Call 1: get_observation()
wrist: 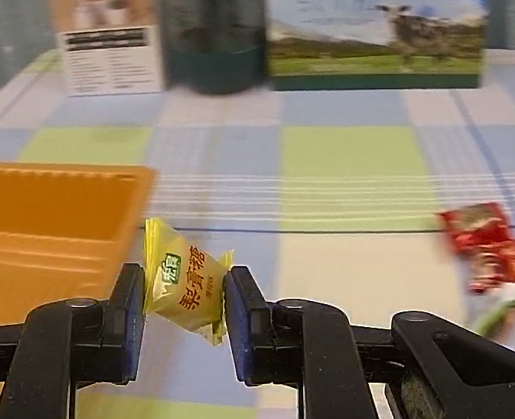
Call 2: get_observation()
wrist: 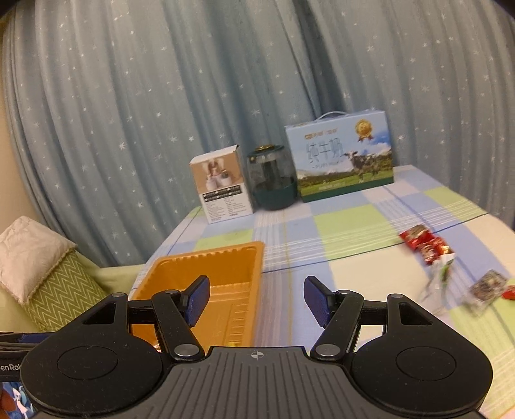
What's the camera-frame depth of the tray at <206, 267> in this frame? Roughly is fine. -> 0.42 metres
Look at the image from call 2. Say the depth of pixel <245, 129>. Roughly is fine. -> 0.82 metres
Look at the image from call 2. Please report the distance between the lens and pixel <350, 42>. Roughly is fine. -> 0.59 metres
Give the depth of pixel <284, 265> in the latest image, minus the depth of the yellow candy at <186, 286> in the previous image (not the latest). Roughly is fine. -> 0.29 metres
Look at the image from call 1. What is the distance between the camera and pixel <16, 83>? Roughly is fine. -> 0.75 metres
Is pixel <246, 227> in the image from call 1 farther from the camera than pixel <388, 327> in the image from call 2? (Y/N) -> Y
